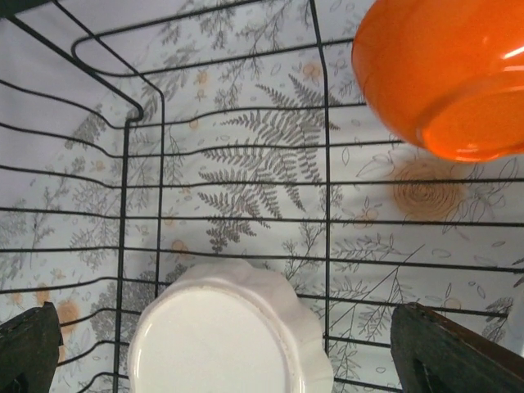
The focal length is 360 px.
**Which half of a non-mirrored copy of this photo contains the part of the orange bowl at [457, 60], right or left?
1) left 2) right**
2) right

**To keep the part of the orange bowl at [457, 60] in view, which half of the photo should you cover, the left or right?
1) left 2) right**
1) left

